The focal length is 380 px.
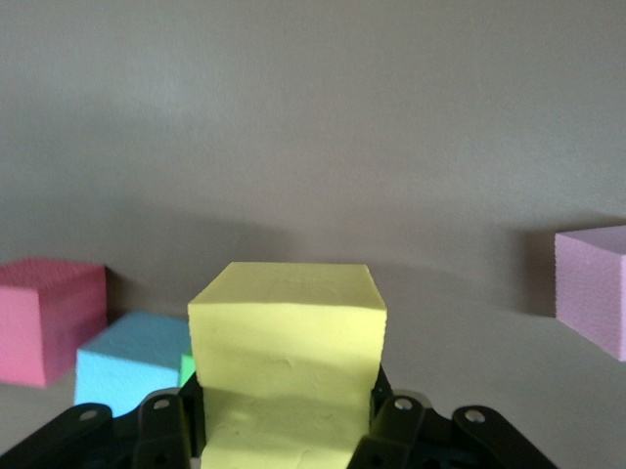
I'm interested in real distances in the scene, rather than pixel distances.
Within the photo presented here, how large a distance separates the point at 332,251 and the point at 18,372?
20.2 cm

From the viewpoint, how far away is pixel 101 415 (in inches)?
4.16

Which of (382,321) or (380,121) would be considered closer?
(382,321)

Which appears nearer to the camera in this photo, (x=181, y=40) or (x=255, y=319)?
(x=255, y=319)

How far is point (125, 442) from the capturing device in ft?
0.341

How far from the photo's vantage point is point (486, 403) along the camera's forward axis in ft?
0.889

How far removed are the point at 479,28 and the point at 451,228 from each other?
0.401 ft

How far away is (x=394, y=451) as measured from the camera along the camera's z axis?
0.086 m

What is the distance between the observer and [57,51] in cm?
24.3

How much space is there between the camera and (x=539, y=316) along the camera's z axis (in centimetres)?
25.7

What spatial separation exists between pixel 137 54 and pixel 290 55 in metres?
0.099

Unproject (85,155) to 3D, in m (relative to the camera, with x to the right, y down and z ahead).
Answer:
(-0.156, -0.056, 0.254)

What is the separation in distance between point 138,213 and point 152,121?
63mm

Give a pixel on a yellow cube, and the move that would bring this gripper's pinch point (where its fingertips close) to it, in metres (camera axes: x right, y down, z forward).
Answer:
(288, 342), offset (0.001, -0.029, -0.045)

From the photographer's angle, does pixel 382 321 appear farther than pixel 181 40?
No

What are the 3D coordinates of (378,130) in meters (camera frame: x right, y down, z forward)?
(0.039, -0.069, 0.240)

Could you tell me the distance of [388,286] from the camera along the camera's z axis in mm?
259

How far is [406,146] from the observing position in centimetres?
24.1
